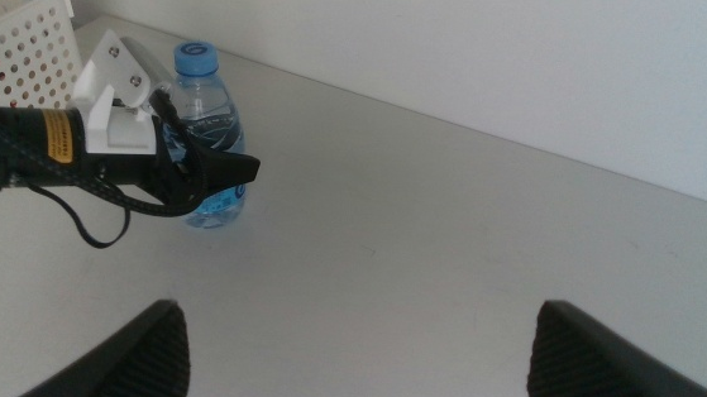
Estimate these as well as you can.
[INFO] the bottle from gripper fingertips: 14.3 in.
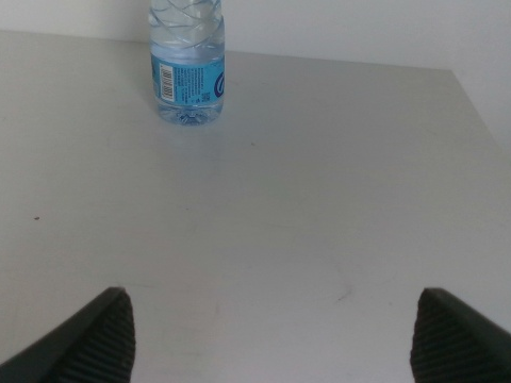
[INFO] the bottle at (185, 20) from gripper fingertips: 13.4 in.
